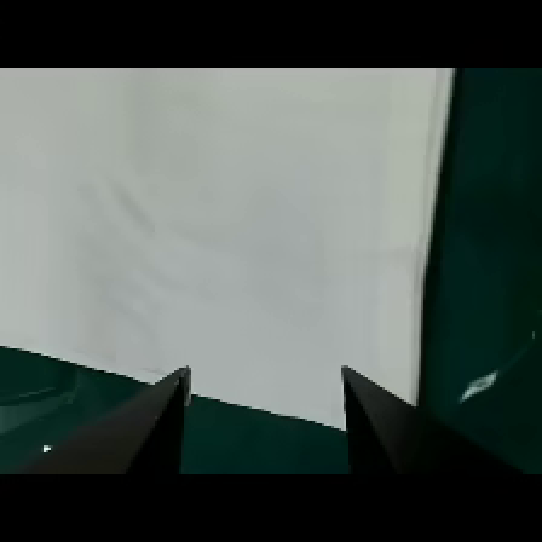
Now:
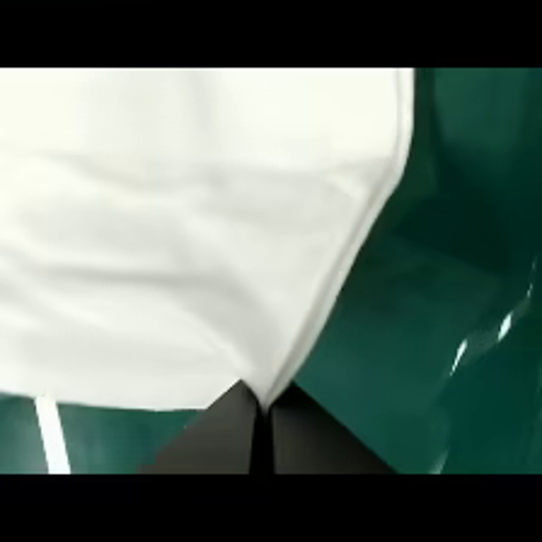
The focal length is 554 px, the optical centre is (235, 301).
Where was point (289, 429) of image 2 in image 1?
on the gripper
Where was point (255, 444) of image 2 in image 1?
on the gripper
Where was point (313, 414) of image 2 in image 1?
on the gripper
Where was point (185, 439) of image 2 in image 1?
on the gripper
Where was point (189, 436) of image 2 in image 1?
on the gripper
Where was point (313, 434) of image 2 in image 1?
on the gripper
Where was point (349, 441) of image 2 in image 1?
on the gripper
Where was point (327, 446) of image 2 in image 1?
on the gripper
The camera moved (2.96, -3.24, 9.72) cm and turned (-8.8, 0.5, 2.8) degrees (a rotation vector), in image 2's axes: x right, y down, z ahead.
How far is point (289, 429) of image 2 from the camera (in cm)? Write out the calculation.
In image 1: it moves with the camera, so can't triangulate
Depth ≈ 12.8 cm
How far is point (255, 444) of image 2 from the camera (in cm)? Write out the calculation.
In image 1: it moves with the camera, so can't triangulate
Depth ≈ 11.8 cm
